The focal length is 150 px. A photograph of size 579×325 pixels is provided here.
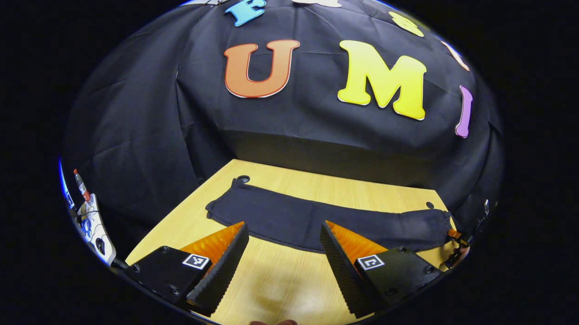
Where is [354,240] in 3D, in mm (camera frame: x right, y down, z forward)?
(53, 71, 98)

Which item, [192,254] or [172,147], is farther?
[172,147]

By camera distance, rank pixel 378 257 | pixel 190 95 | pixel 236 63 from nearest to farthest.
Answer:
1. pixel 378 257
2. pixel 236 63
3. pixel 190 95

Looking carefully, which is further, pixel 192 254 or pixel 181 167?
pixel 181 167

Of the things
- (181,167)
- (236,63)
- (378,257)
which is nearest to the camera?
(378,257)

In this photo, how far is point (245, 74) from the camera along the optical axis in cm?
44.7

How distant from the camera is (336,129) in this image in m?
0.476

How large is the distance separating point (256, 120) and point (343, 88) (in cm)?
33.2

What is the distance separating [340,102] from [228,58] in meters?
0.477

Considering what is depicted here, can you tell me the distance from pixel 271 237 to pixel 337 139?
406mm

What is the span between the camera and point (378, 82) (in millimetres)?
354

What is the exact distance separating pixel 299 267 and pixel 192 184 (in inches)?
28.37

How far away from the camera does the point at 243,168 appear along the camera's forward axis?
66.6 centimetres

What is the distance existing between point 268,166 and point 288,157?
5.64 inches

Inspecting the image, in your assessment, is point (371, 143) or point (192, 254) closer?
point (192, 254)

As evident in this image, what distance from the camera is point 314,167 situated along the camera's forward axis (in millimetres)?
607

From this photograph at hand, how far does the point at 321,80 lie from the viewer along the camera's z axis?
1.331 ft

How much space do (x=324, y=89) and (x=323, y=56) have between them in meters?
0.141

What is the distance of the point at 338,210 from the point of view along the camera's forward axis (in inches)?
17.06

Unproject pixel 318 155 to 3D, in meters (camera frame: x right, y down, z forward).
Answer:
(0.109, -0.031, 0.553)

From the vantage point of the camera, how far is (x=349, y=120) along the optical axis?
44.8 centimetres

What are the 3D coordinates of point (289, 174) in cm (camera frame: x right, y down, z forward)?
(0.2, 6.0, 63.8)

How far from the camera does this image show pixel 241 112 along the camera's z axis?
52.2 centimetres
